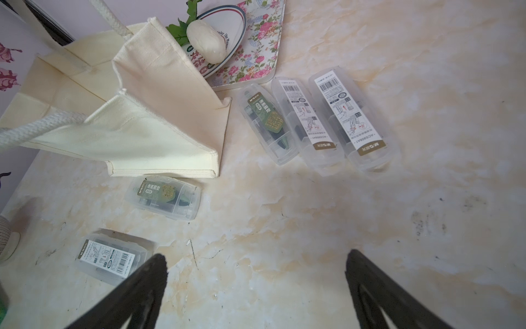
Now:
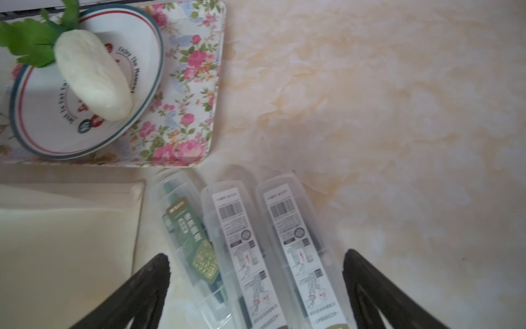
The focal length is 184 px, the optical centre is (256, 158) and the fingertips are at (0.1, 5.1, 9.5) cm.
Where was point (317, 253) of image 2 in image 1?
[356, 104]
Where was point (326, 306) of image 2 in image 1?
[364, 132]
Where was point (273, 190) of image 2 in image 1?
[322, 76]
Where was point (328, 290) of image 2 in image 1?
[366, 123]
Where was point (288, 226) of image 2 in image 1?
[333, 93]
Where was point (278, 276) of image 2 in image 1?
[326, 122]
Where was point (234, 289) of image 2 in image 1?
[294, 121]
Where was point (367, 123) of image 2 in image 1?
[401, 31]
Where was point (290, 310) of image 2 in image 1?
[335, 138]
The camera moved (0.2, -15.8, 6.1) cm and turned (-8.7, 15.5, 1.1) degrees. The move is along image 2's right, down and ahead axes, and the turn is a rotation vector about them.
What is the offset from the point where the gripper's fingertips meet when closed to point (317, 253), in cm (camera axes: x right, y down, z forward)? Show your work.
Same point in image 1: (356, 104)
Lens distortion: small
With the camera's turn undone = (356, 104) rotated by (8.7, -15.5, -1.1) degrees = (301, 78)
Disparity in y = 78 - 253 = -175 px
Pixels from centre = 78 - 158 = -80 px
Depth = (focal length * move down - pixels from centre * move ahead) / disparity = (184 * (-15.8) - (-80) * 6.1) / (-175) = (-2907.2 - (-488)) / (-175) = -2419.2 / (-175) = 13.8 cm
Right of the camera ≈ 4.6 cm
Down from the camera ≈ 6.6 cm
From the fingertips = (right, down, depth) - fingertips = (4.6, 6.6, 13.8) - (0.1, 5.1, 9.5) = (4.5, 1.5, 4.3) cm
Between the fingers? no
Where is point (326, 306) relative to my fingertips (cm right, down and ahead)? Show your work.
Same point in image 1: (364, 132)
Lens distortion: small
With the camera's turn undone = (364, 132) rotated by (8.7, -15.5, -1.1) degrees = (307, 106)
Disparity in y = 106 - 306 = -200 px
Pixels from centre = 106 - 158 = -52 px
Depth = (focal length * move down - pixels from centre * move ahead) / disparity = (184 * (-15.8) - (-52) * 6.1) / (-200) = (-2907.2 - (-317.2)) / (-200) = -2590 / (-200) = 12.9 cm
Right of the camera ≈ 4.9 cm
Down from the camera ≈ 9.7 cm
From the fingertips = (right, down, depth) - fingertips = (4.9, 9.7, 12.9) - (0.1, 5.1, 9.5) = (4.8, 4.6, 3.4) cm
Between the fingers? no
